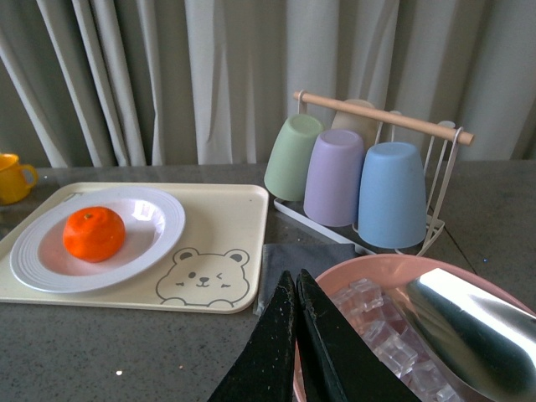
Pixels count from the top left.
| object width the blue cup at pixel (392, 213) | 3 inches. |
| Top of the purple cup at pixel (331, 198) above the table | 6 inches. |
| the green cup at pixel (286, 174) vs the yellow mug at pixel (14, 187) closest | The green cup. |
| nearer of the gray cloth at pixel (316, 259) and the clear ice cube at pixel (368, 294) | The clear ice cube. |
